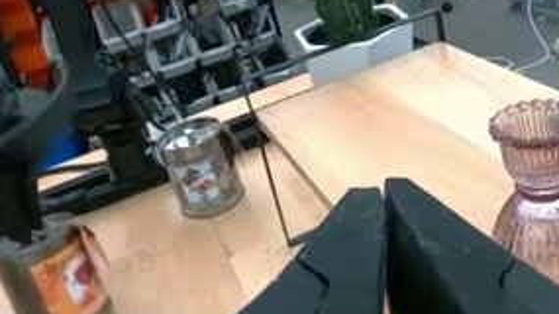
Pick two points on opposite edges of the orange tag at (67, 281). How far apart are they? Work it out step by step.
Physical size ≈ 4.8 cm
Edges: (42, 293), (97, 268)
Size in pixels = √((97 − 42)² + (293 − 268)²) = 60 px
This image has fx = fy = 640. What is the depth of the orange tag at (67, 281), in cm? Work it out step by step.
Depth = focal length × physical size ÷ size in pixels = 640 × 4.8 ÷ 60 = 51.2 cm
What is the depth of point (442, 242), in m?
0.080
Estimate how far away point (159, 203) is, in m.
0.772
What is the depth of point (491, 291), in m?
0.067
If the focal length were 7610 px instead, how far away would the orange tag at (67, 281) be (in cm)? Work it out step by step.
Depth = focal length × physical size ÷ size in pixels = 7610 × 4.8 ÷ 60 = 608.8 cm
